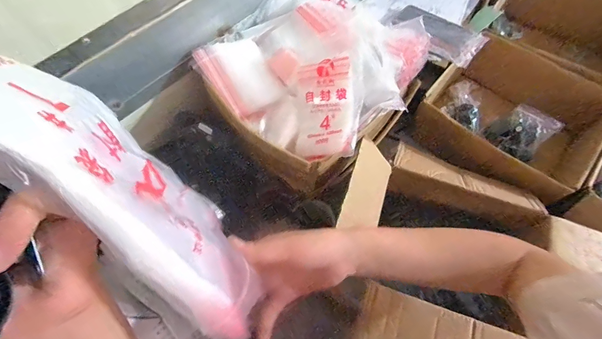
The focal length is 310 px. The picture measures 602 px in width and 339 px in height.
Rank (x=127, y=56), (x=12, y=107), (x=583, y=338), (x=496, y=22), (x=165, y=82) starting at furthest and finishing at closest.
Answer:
(x=496, y=22)
(x=165, y=82)
(x=127, y=56)
(x=583, y=338)
(x=12, y=107)

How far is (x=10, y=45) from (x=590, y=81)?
0.926 meters

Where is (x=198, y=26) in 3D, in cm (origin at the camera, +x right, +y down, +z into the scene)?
(-15.9, -22.1, 49.7)

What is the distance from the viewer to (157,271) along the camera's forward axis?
0.175 meters

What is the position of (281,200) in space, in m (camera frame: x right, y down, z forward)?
(-0.033, 0.053, 0.526)

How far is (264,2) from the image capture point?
0.555 metres

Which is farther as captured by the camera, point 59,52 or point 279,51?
point 279,51

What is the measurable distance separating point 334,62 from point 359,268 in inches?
11.52

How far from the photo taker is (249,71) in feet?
1.751

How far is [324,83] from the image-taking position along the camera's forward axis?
1.541ft

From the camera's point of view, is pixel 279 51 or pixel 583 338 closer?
pixel 583 338

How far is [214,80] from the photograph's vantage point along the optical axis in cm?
49.9

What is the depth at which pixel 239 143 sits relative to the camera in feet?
1.719

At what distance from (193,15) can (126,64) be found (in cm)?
12.2

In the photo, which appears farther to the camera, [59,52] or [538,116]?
[538,116]

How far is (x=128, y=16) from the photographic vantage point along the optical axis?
16.42 inches

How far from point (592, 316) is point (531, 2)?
2.795 feet

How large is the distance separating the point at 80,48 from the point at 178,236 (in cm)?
34.8

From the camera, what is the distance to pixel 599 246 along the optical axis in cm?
48.7

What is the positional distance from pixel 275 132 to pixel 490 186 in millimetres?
390

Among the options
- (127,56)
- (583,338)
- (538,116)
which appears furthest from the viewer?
(538,116)

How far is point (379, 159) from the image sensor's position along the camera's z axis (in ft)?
1.696

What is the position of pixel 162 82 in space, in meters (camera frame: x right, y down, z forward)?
(-0.222, -0.139, 0.512)
